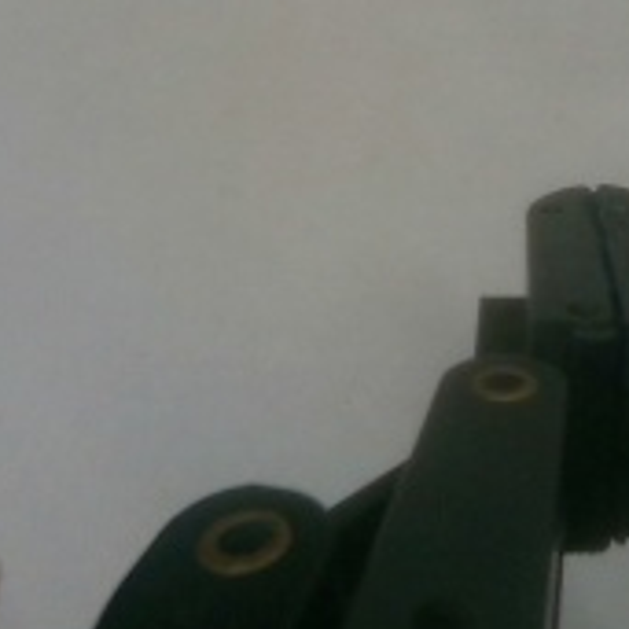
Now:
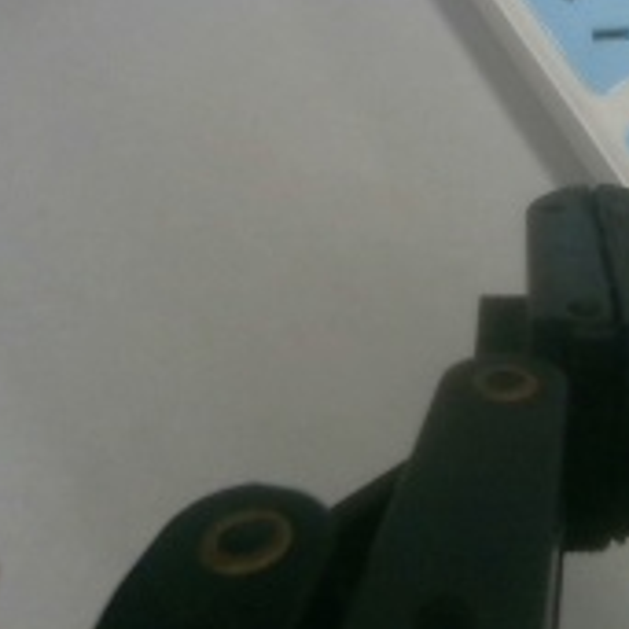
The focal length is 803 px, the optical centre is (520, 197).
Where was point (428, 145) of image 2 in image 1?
out of view
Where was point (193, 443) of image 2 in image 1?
[157, 78]
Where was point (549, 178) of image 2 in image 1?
out of view
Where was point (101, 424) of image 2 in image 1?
[71, 75]
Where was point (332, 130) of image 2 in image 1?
out of view
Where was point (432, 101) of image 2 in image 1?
out of view
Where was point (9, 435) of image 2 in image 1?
out of view
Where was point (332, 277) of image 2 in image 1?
out of view
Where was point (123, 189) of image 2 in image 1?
out of view
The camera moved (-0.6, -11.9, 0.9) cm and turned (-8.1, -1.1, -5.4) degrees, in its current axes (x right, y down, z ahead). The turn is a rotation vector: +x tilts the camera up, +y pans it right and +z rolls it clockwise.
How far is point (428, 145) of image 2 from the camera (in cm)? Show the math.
Same point in image 1: out of view, so can't triangulate
Estimated depth ≈ 19.2 cm
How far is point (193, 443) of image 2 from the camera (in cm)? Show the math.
Same point in image 1: (157, 78)
Lens distortion: small
Without the rotation = (157, 78) rotated by (8.1, 1.1, 5.4) degrees = (182, -74)
Shift in y = -74 − 443 = -517 px
Pixels from centre = -74 − 197 = -271 px
Depth = (focal length × move down − pixels from centre × move ahead) / shift = (803 × (-11.9) − (-271) × 0.9) / (-517) = (-9555.7 − (-243.9)) / (-517) = -9311.8 / (-517) = 18.0 cm
